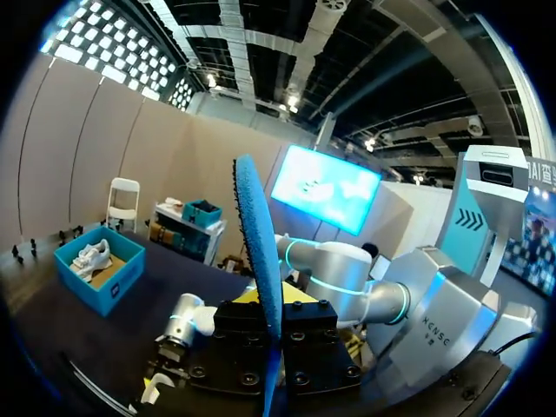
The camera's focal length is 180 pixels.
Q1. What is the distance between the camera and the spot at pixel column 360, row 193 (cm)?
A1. 163.0 cm

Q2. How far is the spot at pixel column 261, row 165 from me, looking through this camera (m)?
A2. 2.247 m

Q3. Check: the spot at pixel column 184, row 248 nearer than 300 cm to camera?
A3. yes

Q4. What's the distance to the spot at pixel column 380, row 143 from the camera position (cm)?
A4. 592.4 cm

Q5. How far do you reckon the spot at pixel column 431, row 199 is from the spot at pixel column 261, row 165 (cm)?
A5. 267.2 cm

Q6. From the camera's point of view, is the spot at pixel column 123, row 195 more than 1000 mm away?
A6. yes

